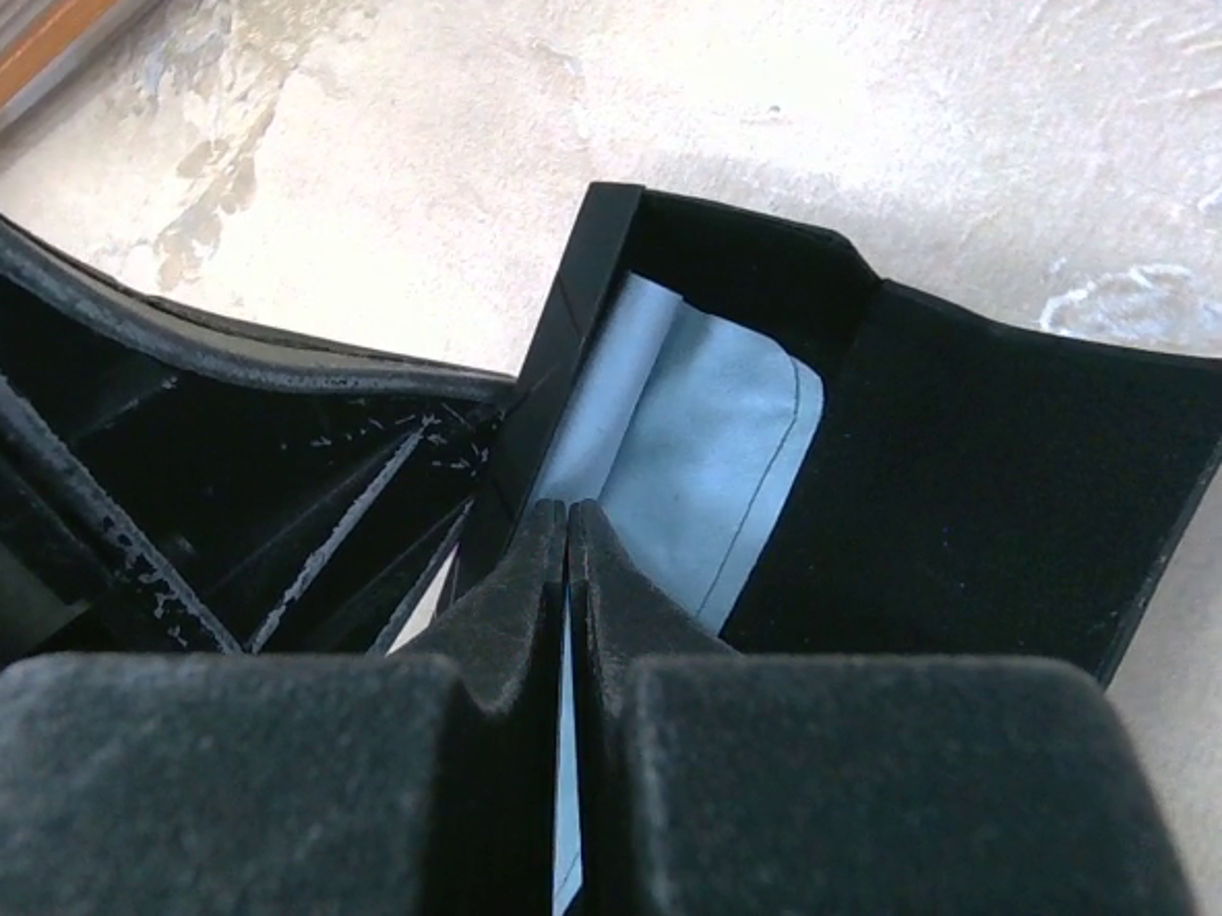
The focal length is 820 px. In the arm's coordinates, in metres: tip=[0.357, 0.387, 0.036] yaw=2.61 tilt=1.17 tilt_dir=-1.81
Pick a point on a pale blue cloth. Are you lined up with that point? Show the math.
Pale blue cloth: at (695, 443)
Going straight down, the gripper lands at: (625, 523)
Gap right in the image: about 0.022 m
Gap up in the image: about 0.012 m
Image right, in the arm's axes = (cos(yaw), sin(yaw)) = (cos(2.61), sin(2.61)) = (-0.862, 0.507)
Image up, in the arm's axes = (-sin(yaw), cos(yaw)) = (-0.507, -0.862)
Move = gap right * image right + gap up * image up = 0.022 * (-0.862, 0.507) + 0.012 * (-0.507, -0.862) = (-0.025, 0.001) m
New position = tip + move = (0.357, 0.387) + (-0.025, 0.001) = (0.332, 0.388) m
Distance to move = sqrt((-0.025)^2 + 0.001^2) = 0.025 m
Lined up (within 0.02 m)? 0.025 >= 0.02, so no
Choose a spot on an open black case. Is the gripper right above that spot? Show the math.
Open black case: at (974, 484)
Going straight down, the gripper lands at: (625, 523)
Gap right in the image: about 0.068 m
Gap up in the image: about 0.001 m
Image right, in the arm's axes = (cos(yaw), sin(yaw)) = (cos(2.61), sin(2.61)) = (-0.862, 0.507)
Image up, in the arm's axes = (-sin(yaw), cos(yaw)) = (-0.507, -0.862)
Move = gap right * image right + gap up * image up = 0.068 * (-0.862, 0.507) + 0.001 * (-0.507, -0.862) = (-0.059, 0.034) m
New position = tip + move = (0.357, 0.387) + (-0.059, 0.034) = (0.298, 0.421) m
Distance to move = sqrt((-0.059)^2 + 0.034^2) = 0.068 m
Lined up (within 0.02 m)? 0.068 >= 0.02, so no
